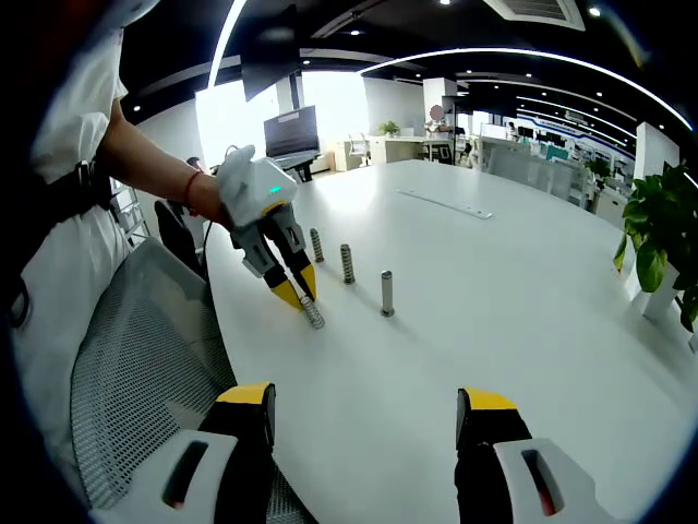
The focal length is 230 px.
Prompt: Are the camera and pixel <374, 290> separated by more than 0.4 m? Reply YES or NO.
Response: NO

